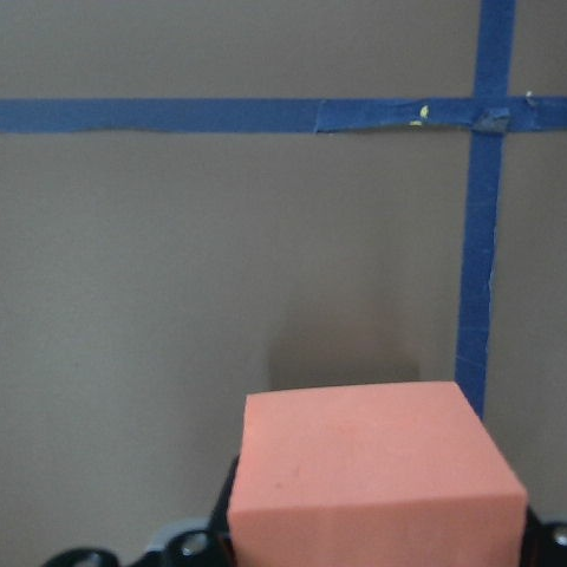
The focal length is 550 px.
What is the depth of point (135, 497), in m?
0.182
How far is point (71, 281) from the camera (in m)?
0.170
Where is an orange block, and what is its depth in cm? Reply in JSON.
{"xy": [379, 475], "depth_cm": 11.9}
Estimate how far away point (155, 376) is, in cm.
17.5
